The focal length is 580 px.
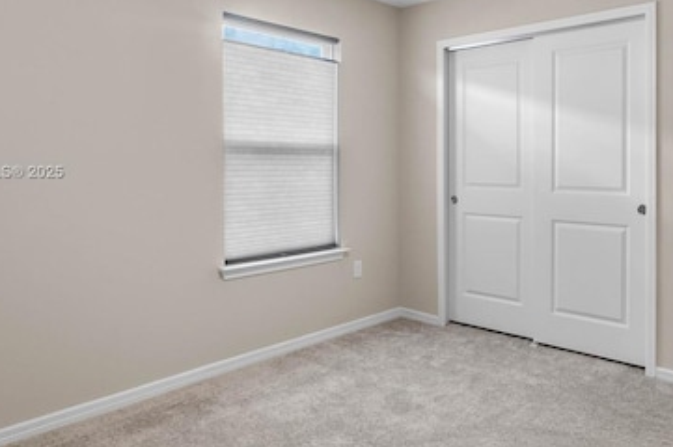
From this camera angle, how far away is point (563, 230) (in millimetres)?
3609

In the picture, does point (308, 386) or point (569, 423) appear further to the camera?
point (308, 386)

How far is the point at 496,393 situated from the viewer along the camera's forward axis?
3075 millimetres

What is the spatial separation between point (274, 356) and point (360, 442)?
4.18 ft

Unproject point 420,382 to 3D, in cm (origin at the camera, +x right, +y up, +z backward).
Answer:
(49, -89, -329)

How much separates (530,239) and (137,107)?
2562mm

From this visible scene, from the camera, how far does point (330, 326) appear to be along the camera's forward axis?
4.18 m

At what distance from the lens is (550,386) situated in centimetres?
312

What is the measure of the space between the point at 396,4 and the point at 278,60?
4.04 ft

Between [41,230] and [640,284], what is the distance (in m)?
3.17

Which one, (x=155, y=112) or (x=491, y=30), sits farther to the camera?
(x=491, y=30)

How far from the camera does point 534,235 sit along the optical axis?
149 inches

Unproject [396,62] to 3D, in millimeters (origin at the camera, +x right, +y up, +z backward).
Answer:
(482, 1287, -4472)

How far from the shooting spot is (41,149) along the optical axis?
2.87 metres

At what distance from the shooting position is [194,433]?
286 centimetres

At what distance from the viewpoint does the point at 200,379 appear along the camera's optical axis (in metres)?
3.51

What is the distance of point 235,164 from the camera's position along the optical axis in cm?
363

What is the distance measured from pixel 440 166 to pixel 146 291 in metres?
2.17

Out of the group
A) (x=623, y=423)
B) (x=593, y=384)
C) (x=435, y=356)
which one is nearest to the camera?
(x=623, y=423)

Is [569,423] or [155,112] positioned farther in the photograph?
[155,112]

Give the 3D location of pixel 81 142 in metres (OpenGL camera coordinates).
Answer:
(-1.22, 0.41, -2.99)

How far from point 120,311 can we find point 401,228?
2197 mm

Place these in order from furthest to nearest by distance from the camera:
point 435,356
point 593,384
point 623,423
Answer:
point 435,356 > point 593,384 > point 623,423
